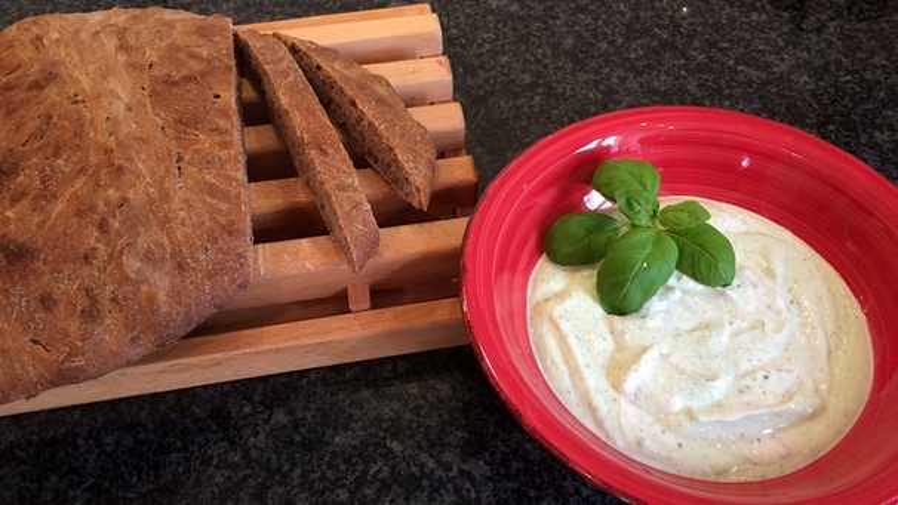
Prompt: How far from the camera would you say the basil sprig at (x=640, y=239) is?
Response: ~0.451 m

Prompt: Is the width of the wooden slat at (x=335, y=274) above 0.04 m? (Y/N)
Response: N

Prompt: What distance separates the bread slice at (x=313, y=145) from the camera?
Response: ~0.496 m

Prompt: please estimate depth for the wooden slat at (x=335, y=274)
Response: ~0.487 m

